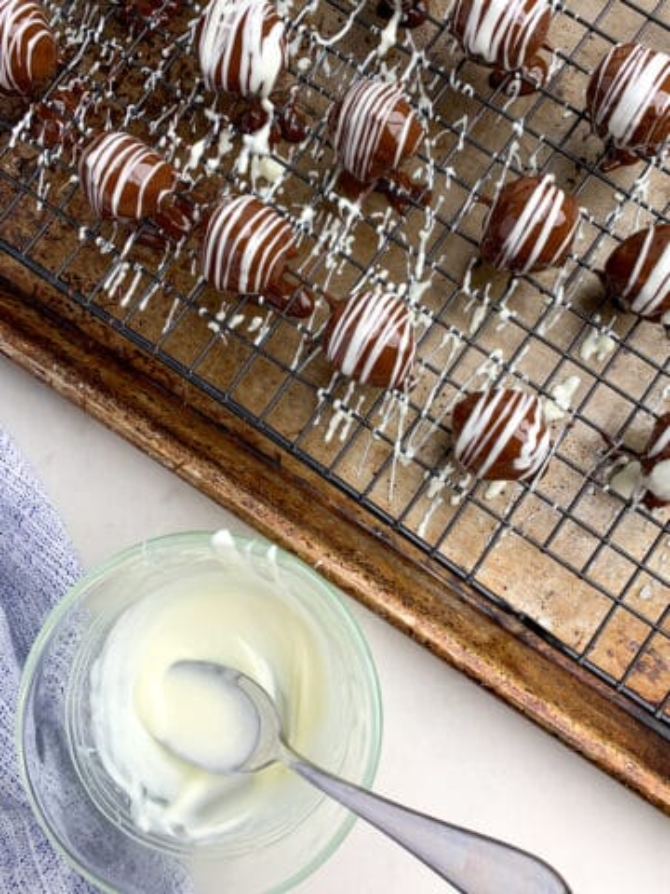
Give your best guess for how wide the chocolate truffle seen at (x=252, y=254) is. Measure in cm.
2.9
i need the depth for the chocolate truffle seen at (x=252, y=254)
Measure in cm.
60.4
